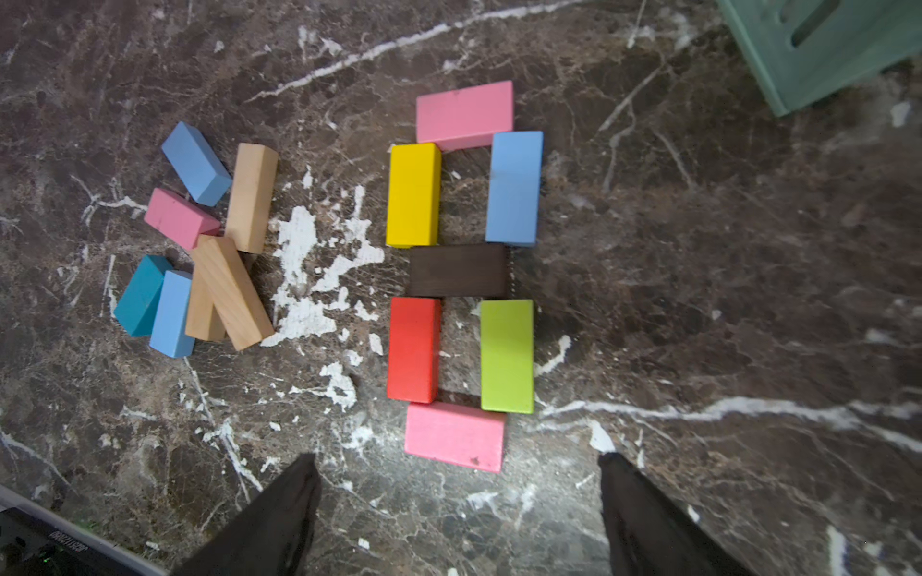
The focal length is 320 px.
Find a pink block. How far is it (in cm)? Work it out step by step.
Position in the image: (459, 116)
Opposite edges: (416, 127), (513, 110)
Apparent size = √((513 − 416)² + (127 − 110)²) = 98 px
True size ≈ 6.0 cm
Depth = focal length × true size / apparent size = 320 × 6.0 / 98 = 19.6 cm
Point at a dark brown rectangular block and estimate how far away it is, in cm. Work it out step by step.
Position in the image: (449, 270)
Opposite edges: (410, 270), (507, 270)
Apparent size = 507 − 410 = 97 px
True size ≈ 6.1 cm
Depth = focal length × true size / apparent size = 320 × 6.1 / 97 = 20.1 cm
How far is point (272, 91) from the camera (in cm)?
25.6
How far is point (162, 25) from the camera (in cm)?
29.2
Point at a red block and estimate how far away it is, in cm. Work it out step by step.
Position in the image: (414, 315)
Opposite edges: (389, 349), (438, 351)
Apparent size = √((438 − 389)² + (351 − 349)²) = 49 px
True size ≈ 3.2 cm
Depth = focal length × true size / apparent size = 320 × 3.2 / 49 = 20.9 cm
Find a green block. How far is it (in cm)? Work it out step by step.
Position in the image: (507, 317)
Opposite edges: (481, 357), (532, 356)
Apparent size = √((532 − 481)² + (357 − 356)²) = 51 px
True size ≈ 2.9 cm
Depth = focal length × true size / apparent size = 320 × 2.9 / 51 = 18.2 cm
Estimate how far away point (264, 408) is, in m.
0.248
